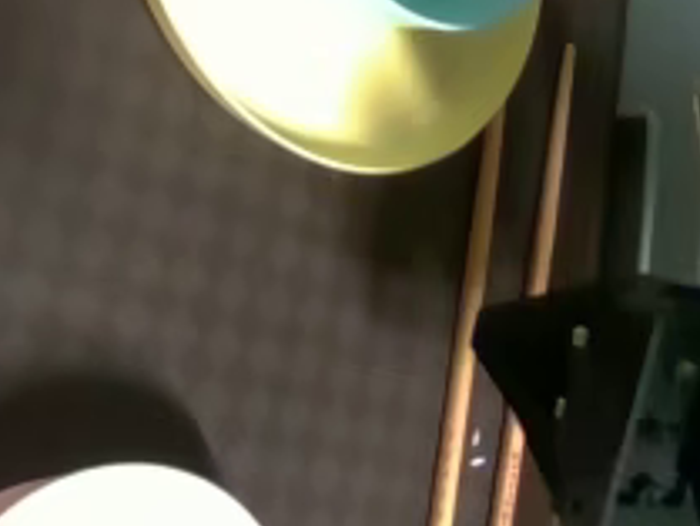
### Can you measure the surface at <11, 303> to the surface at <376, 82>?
Around 16.1 centimeters, point to point.

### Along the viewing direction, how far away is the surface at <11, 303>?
30.3 centimeters, roughly.

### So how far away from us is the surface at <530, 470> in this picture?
It's roughly 44.5 centimeters from the lens.

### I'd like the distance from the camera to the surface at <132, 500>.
29.3 centimeters or so.

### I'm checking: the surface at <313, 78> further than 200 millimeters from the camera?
yes

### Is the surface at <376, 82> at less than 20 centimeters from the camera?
no

